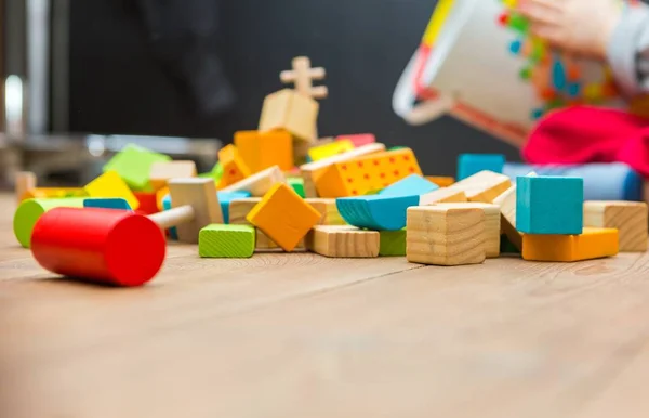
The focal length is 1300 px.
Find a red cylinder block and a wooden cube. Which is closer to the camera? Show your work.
Red cylinder block: pixel (98, 245), depth ~ 51.4 cm
Wooden cube: pixel (445, 235), depth ~ 60.1 cm
Comparison: 51.4 < 60.1
Closer: red cylinder block
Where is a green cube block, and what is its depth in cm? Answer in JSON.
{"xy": [135, 165], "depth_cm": 83.1}
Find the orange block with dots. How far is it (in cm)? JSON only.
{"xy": [367, 173], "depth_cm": 71.4}
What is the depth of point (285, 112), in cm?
83.5
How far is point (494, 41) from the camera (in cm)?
101.0
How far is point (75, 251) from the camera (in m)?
0.527
